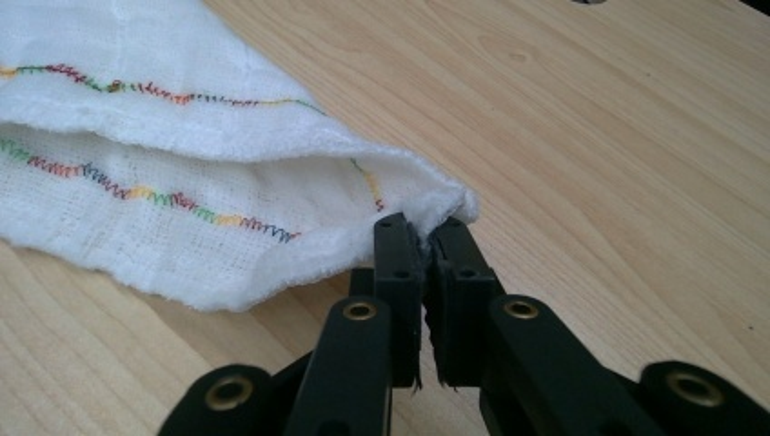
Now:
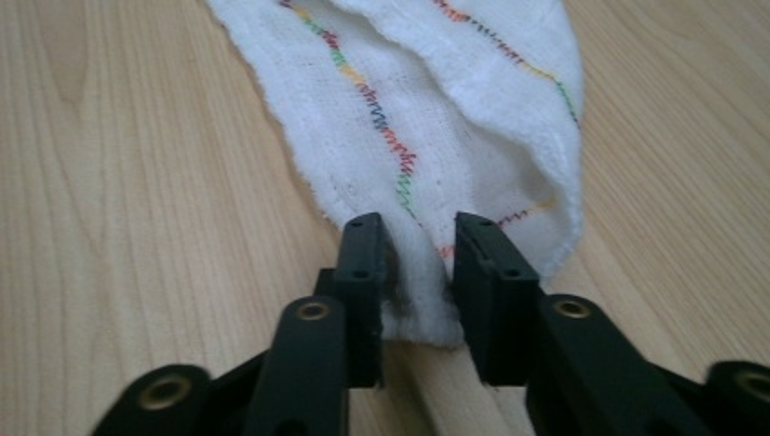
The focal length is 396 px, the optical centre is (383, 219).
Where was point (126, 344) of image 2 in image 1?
out of view
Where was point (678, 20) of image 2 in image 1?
[350, 38]
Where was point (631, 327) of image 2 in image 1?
hidden
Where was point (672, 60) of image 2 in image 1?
[349, 75]
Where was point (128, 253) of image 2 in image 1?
out of view
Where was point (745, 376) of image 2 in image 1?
on the gripper
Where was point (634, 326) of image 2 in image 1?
hidden
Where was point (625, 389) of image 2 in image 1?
on the gripper
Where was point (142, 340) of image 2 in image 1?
out of view
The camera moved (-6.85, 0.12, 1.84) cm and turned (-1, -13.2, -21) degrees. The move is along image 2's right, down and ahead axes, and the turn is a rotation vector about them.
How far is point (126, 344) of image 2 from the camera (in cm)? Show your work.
Same point in image 1: out of view, so can't triangulate
Depth by eye ~ 9.9 cm
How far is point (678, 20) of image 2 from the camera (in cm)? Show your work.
Same point in image 1: (350, 38)
Lens distortion: small
With the camera's turn undone = (350, 38) rotated by (1, 13.2, 21) degrees = (511, 42)
Parallax in x = 511 - 678 = -167 px
Pixels from centre = 511 - 383 = 128 px
Depth = (focal length * move right - pixels from centre * move ahead) / parallax = (396 * (-6.85) - 128 * 1.84) / (-167) = (-2712.6 - 235.52) / (-167) = -2948.12 / (-167) = 17.7 cm
